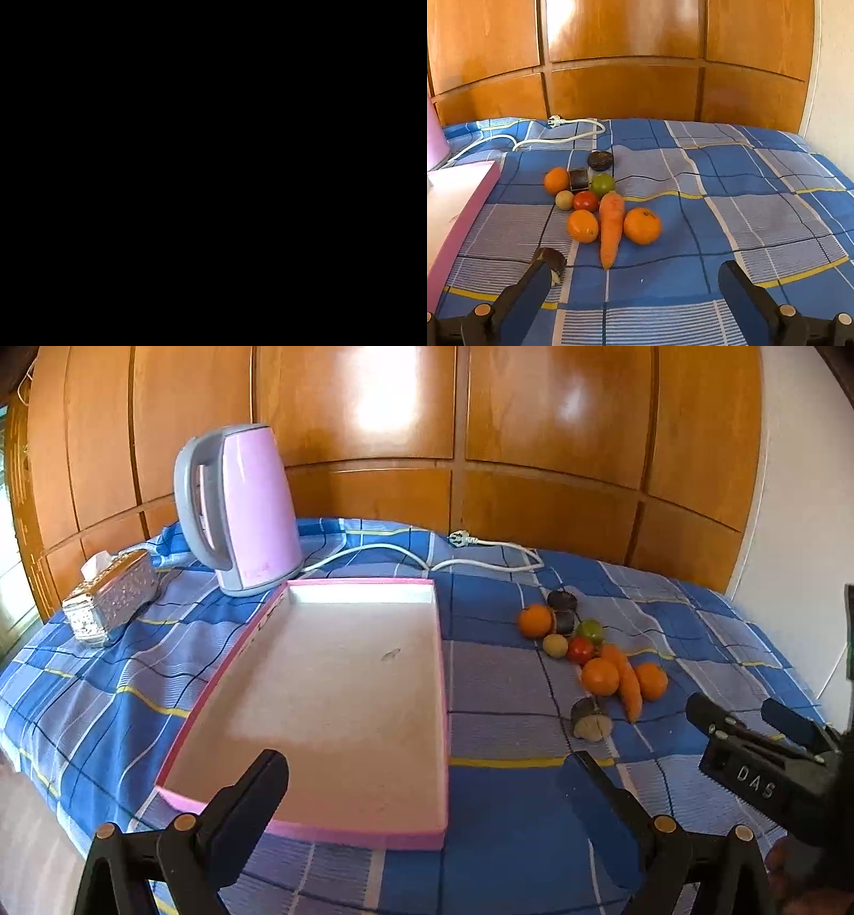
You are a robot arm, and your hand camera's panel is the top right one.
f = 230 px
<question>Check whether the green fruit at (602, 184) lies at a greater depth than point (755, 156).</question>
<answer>no</answer>
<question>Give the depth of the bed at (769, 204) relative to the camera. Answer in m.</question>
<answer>0.294 m</answer>
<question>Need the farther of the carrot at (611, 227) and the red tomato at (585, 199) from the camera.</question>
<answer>the red tomato</answer>
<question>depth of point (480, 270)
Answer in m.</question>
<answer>0.183 m</answer>
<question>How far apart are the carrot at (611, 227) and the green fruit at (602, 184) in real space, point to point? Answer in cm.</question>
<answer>7.9 cm</answer>
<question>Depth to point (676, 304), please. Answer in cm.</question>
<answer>17.0 cm</answer>
